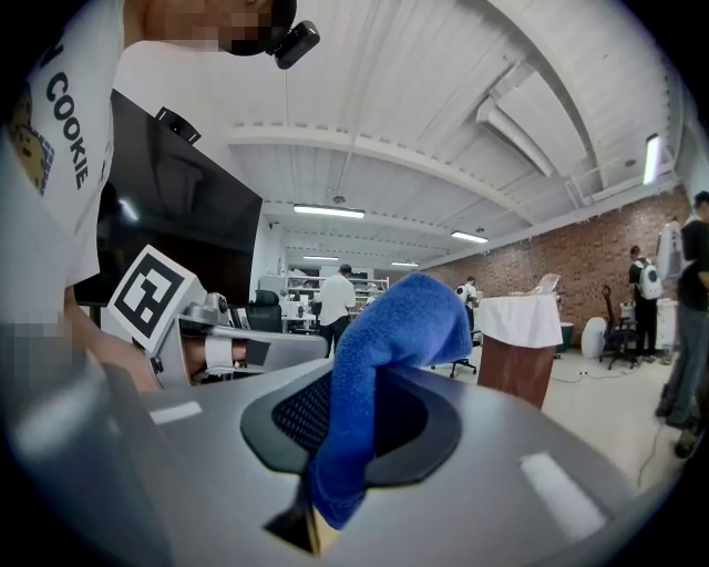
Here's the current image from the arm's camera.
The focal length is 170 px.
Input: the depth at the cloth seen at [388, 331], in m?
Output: 0.09 m.
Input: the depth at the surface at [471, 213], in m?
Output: 2.92 m.
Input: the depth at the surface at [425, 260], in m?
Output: 5.11 m.
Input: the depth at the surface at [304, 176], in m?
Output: 2.28 m.
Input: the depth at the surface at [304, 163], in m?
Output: 2.00 m.
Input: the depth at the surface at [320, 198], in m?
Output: 2.87 m.
